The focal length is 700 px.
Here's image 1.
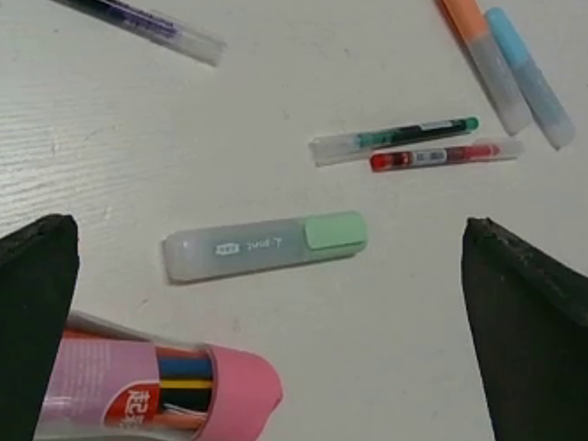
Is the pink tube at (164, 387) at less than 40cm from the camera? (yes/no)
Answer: Yes
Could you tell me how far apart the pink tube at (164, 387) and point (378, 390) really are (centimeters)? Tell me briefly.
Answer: I'd say 14.8cm.
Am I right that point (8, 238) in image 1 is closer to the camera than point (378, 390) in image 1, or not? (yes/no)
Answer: Yes
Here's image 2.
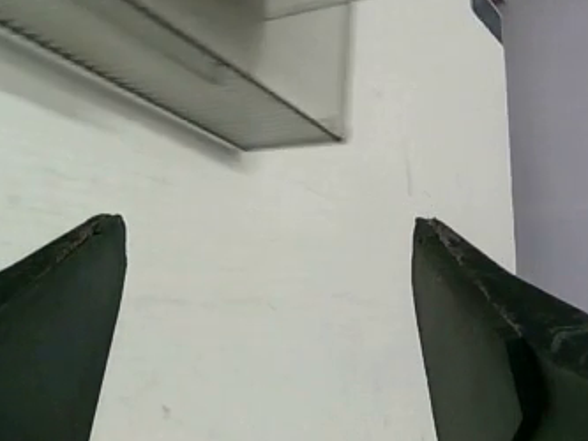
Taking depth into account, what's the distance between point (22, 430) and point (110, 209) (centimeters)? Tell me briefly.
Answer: They're about 15.9cm apart.
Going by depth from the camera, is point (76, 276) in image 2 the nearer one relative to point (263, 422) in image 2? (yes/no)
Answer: Yes
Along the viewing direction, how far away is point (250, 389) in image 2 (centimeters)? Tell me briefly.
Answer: 31.7cm, roughly.
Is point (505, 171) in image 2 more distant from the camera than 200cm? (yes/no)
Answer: No
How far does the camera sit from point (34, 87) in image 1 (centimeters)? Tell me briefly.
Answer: About 31.7cm.
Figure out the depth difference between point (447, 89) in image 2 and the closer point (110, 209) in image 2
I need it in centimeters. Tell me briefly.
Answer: Point (447, 89) in image 2 is farther by 32.3cm.
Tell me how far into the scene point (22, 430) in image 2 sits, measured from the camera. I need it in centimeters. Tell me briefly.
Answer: That's 9.8cm.
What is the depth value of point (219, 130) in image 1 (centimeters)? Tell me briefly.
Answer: About 36.8cm from the camera.
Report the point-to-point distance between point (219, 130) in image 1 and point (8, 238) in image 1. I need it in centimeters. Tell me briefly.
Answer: The distance is about 24.7cm.
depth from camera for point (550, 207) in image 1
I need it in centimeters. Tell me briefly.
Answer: 50.9cm or so.
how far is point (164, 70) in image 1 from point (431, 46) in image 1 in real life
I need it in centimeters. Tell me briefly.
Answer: ~20.7cm
